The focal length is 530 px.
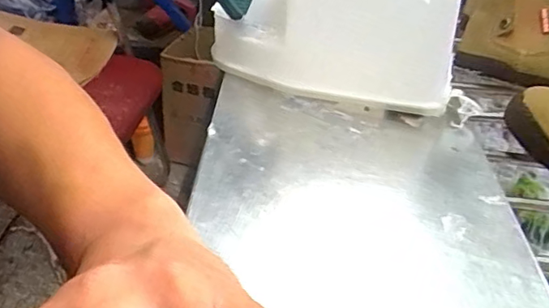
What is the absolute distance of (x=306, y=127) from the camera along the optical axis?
49.3cm

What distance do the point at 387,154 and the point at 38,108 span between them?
0.939 feet

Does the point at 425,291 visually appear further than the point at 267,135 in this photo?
No

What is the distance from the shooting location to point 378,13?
47.2 centimetres

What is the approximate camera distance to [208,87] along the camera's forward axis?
1.46 m

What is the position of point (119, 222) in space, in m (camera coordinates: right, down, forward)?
(-0.076, 0.033, 0.259)

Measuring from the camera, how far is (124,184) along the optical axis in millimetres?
283

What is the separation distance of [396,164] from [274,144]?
104 millimetres

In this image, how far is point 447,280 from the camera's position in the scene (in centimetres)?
34.7

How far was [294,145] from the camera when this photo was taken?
0.47 m

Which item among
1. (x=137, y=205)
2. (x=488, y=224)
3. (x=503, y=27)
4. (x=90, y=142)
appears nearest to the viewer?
(x=137, y=205)

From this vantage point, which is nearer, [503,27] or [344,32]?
[344,32]

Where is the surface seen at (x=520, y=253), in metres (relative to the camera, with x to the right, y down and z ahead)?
(0.165, 0.066, 0.372)

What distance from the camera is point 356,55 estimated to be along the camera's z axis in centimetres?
49.8

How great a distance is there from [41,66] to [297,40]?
254 millimetres

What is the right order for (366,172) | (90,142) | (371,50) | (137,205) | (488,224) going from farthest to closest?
(371,50) > (366,172) > (488,224) > (90,142) > (137,205)

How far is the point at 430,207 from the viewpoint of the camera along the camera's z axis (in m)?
0.41

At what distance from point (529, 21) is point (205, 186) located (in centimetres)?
43.5

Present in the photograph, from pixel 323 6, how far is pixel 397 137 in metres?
0.14

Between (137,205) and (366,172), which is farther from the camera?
(366,172)

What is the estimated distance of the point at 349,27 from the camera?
19.27 inches

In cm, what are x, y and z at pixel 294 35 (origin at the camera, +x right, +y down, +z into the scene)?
(2.0, -11.7, 52.0)

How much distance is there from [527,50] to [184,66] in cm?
101.6
